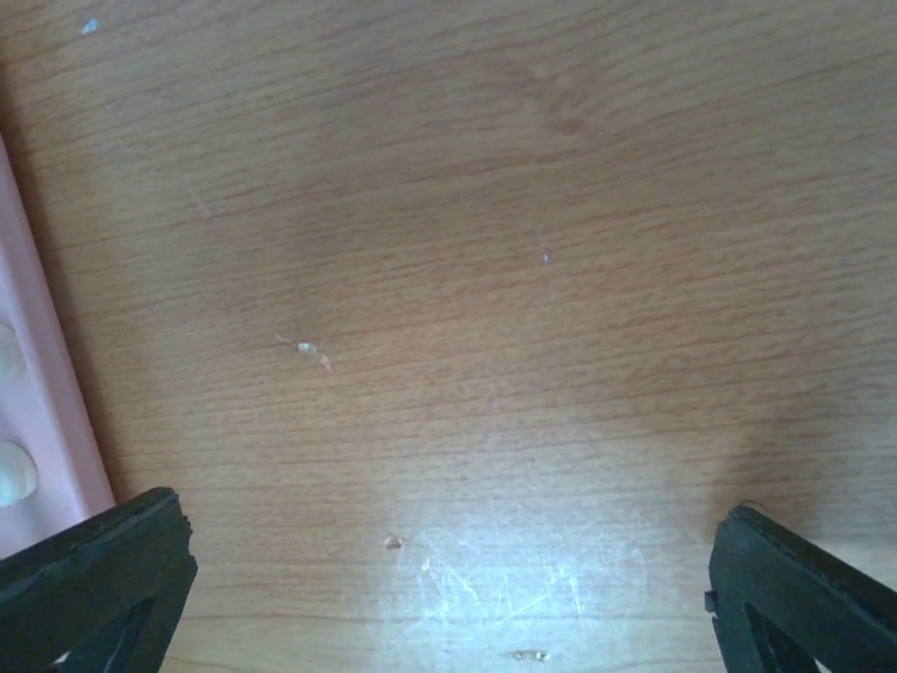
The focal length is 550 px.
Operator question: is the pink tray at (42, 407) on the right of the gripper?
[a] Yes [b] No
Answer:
b
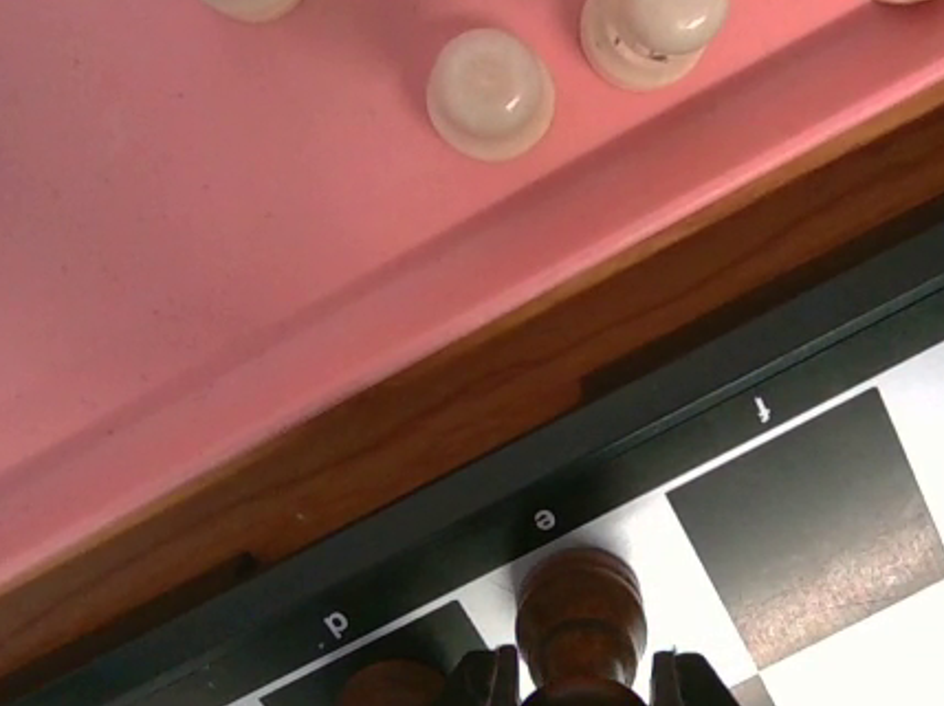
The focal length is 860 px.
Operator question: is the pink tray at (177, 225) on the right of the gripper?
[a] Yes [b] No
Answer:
b
